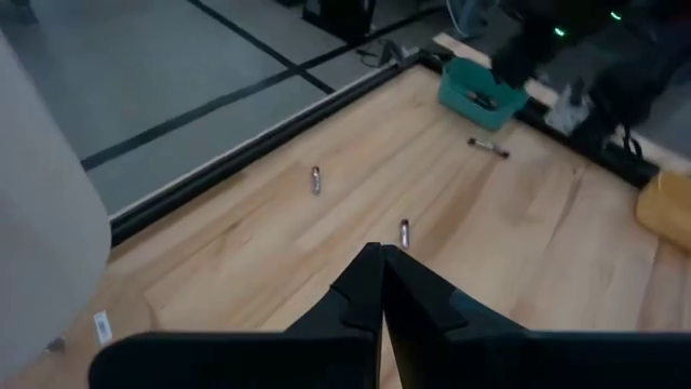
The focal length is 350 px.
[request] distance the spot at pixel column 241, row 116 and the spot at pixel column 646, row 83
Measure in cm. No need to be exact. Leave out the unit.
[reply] 163
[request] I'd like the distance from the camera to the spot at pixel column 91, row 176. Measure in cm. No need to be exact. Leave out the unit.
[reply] 142
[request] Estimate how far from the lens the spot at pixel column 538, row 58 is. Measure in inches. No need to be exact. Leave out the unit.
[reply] 19
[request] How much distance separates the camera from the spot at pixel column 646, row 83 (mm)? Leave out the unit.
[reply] 540
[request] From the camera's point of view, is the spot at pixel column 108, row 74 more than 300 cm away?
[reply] no
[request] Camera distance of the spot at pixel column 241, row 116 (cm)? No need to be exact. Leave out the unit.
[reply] 180
